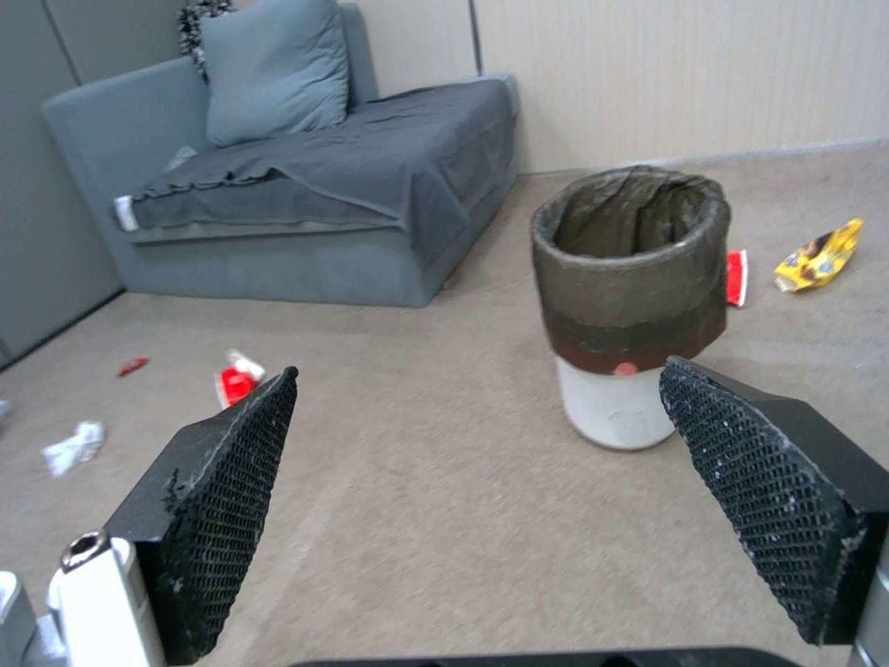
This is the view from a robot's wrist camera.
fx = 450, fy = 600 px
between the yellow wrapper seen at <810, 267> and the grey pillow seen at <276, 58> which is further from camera grey pillow
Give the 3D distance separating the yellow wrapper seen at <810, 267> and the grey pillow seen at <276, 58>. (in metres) 1.66
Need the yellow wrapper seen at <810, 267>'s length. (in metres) 0.19
